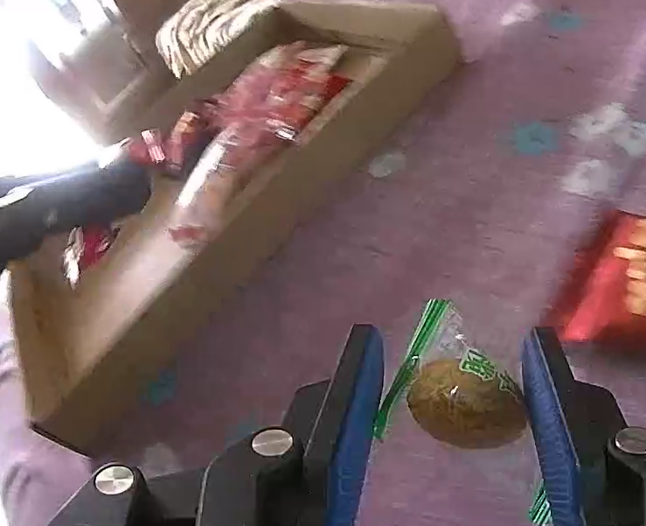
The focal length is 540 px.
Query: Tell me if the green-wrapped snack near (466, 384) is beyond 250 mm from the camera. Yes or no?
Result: no
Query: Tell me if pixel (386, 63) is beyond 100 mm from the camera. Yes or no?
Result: yes
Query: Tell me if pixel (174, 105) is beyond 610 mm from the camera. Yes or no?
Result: no
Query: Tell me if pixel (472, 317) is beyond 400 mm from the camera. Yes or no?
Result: no
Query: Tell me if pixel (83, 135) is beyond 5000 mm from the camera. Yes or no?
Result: no
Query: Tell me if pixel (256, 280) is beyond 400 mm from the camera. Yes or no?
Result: no
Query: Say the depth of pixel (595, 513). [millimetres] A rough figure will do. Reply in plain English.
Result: 64 mm or so.
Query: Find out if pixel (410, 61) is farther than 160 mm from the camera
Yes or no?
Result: yes
